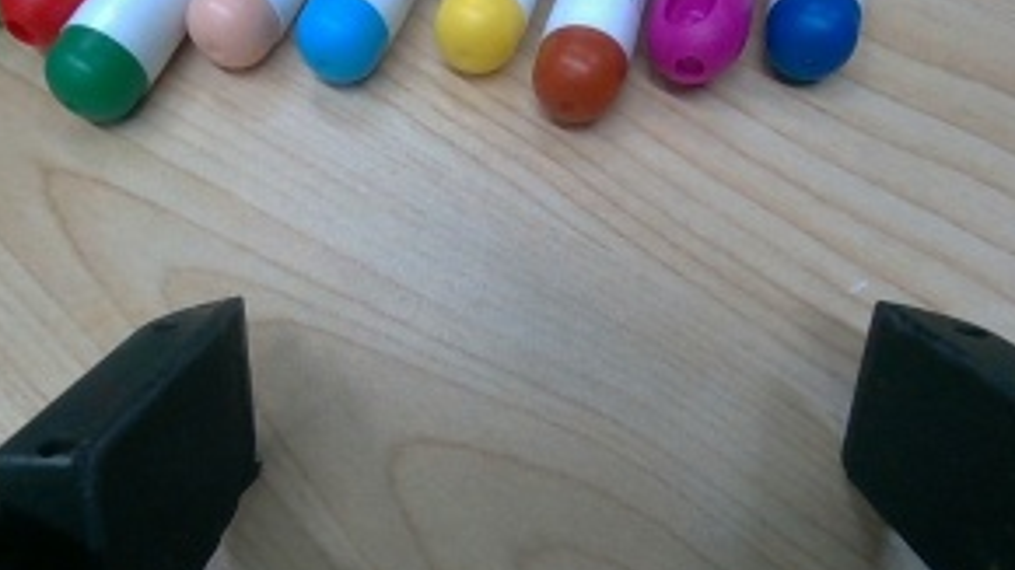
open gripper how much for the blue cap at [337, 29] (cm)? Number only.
1.4

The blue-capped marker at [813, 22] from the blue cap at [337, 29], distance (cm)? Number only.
7.7

